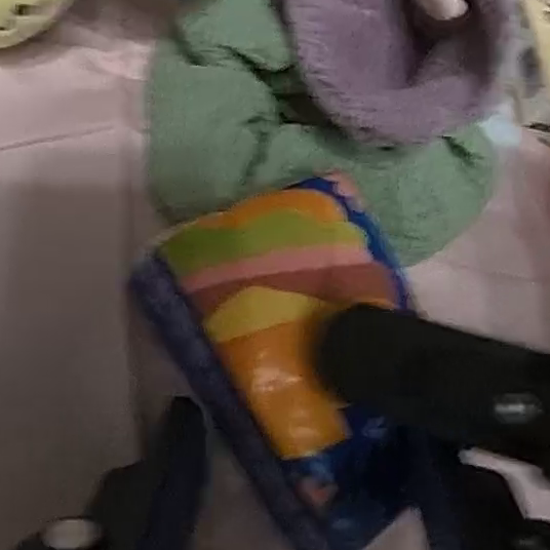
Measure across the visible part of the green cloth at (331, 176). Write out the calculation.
Actual span ≈ 9.0 cm
Endpoints: (153, 57), (438, 248)
Apparent span = sqrt((438 - 153)^2 + (248 - 57)^2) = 343 px
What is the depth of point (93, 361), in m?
0.123
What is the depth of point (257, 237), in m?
0.124
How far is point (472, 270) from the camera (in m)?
0.187
